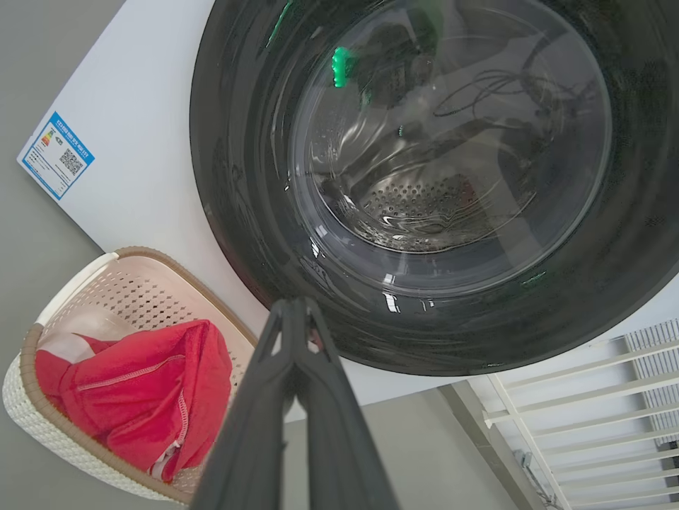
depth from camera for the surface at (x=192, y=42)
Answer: Close to 28.7 centimetres.
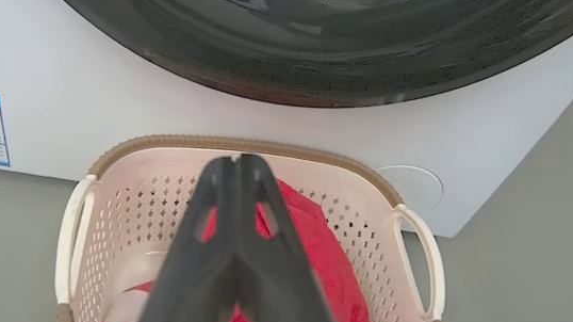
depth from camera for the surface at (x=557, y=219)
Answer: Close to 69.0 centimetres.
